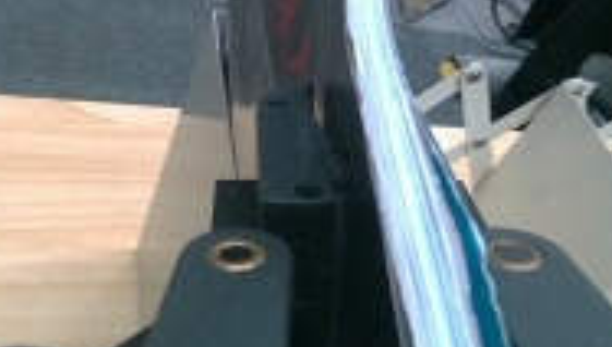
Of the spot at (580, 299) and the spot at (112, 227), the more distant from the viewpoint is the spot at (112, 227).
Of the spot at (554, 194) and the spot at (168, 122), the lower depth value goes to the spot at (554, 194).
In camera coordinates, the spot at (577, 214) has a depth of 383 mm.
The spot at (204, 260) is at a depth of 73 mm.
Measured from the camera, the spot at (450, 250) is 70 mm away.
